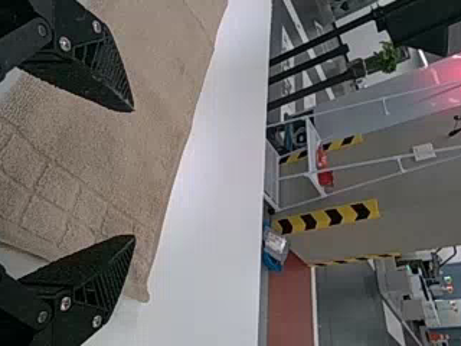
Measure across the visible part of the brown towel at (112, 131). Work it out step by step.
Actual size: about 17.7 cm
Opposite edges: (2, 102), (181, 150)
Size in pixels = sqrt((181 - 2)^2 + (150 - 102)^2) = 185 px
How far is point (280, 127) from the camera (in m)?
2.95
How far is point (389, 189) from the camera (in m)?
2.10
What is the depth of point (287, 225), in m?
2.39
